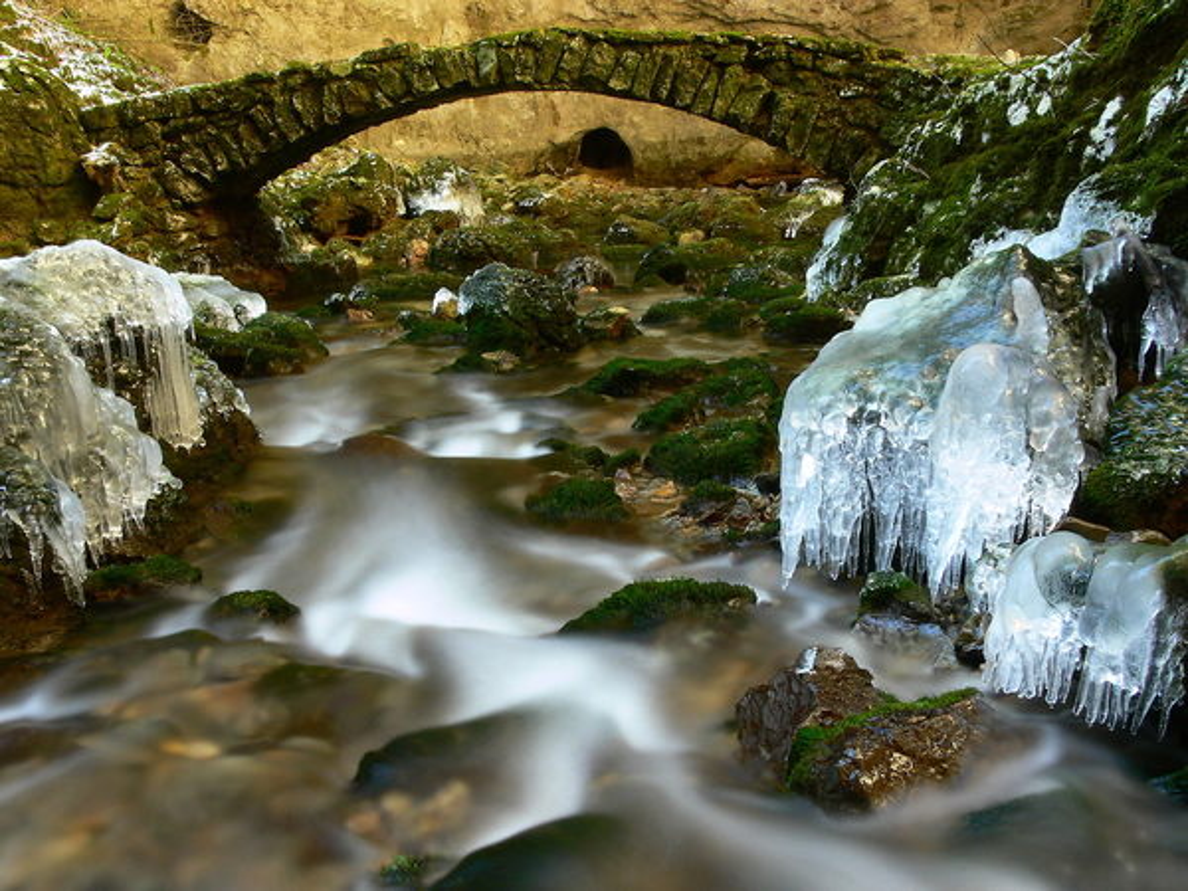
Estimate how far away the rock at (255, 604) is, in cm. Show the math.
Edge pixels: (213, 602), (300, 611)
Real span ≈ 30.4 cm
Span in pixels = √((300 - 213)² + (611 - 602)²) = 87 px
Focal length ≈ 1200 px
Distance = focal length × real span / span in pixels = 1200 × 30.4 / 87 = 419.3 cm
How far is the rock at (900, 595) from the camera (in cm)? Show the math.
Edge pixels: (859, 597), (930, 601)
Real span ≈ 20.7 cm
Span in pixels = √((930 - 859)² + (601 - 597)²) = 71 px
Distance = focal length × real span / span in pixels = 1200 × 20.7 / 71 = 349.9 cm
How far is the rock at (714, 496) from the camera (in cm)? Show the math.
Edge pixels: (684, 497), (740, 496)
Real span ≈ 23.6 cm
Span in pixels = √((740 - 684)² + (497 - 496)²) = 56 px
Distance = focal length × real span / span in pixels = 1200 × 23.6 / 56 = 505.7 cm
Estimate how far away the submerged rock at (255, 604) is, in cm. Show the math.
Edge pixels: (213, 602), (300, 611)
Real span ≈ 30.4 cm
Span in pixels = √((300 - 213)² + (611 - 602)²) = 87 px
Distance = focal length × real span / span in pixels = 1200 × 30.4 / 87 = 419.3 cm
